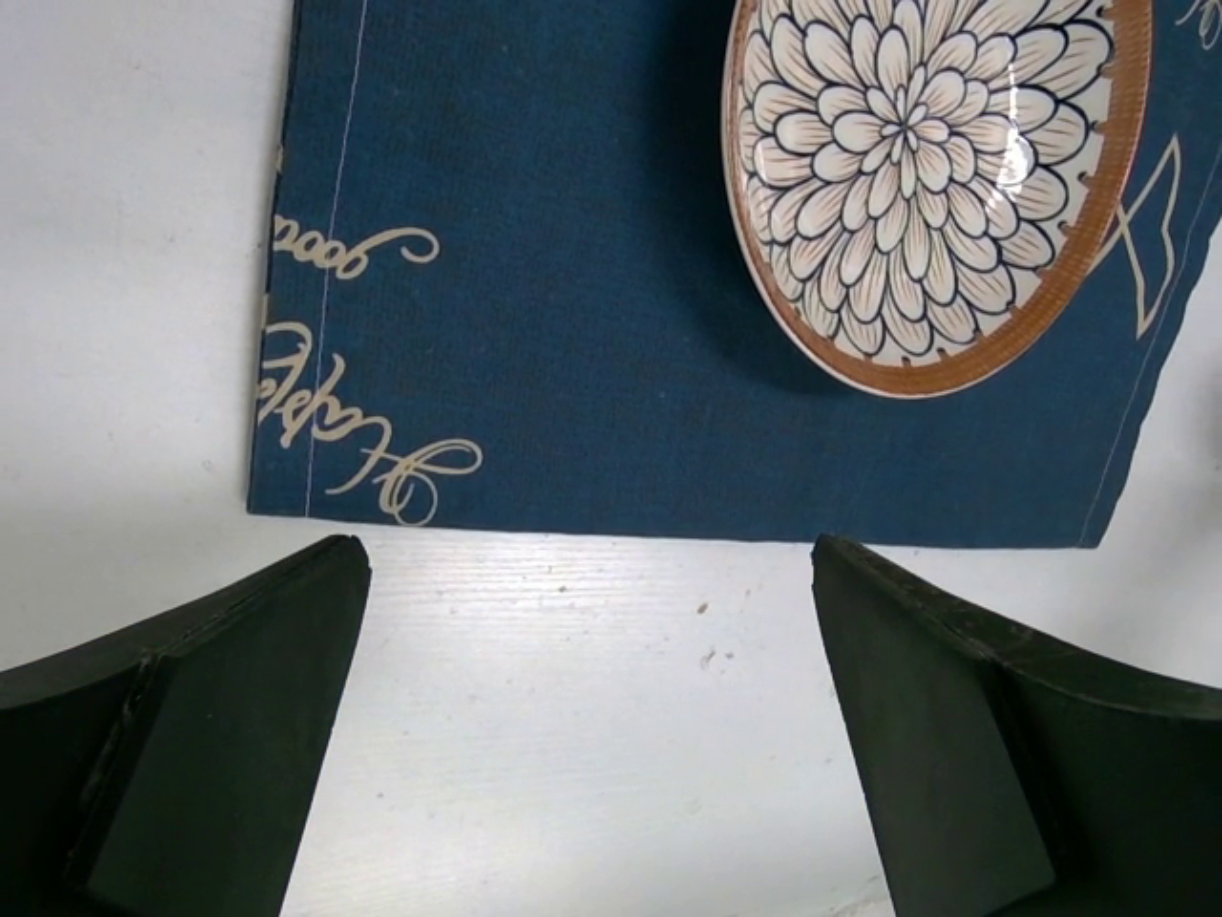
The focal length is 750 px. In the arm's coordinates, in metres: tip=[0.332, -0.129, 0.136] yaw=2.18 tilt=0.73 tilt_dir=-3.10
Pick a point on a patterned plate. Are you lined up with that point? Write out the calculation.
Patterned plate: pixel (927, 151)
Going straight down, the gripper lands at: (446, 424)
Gap right in the picture ≈ 0.197 m
Gap up in the picture ≈ 0.094 m
Picture right, in the arm's axes = (cos(yaw), sin(yaw)) = (cos(2.18), sin(2.18)) = (-0.572, 0.820)
Picture up, in the arm's axes = (-sin(yaw), cos(yaw)) = (-0.820, -0.572)
Move = gap right × picture right + gap up × picture up = 0.197 × (-0.572, 0.820) + 0.094 × (-0.820, -0.572) = (-0.190, 0.108) m
Target = tip + move = (0.332, -0.129) + (-0.190, 0.108) = (0.142, -0.021) m
Distance to move = √((-0.190)² + 0.108²) = 0.219 m
Lined up (within 0.02 m)? 0.219 ≥ 0.02, so no
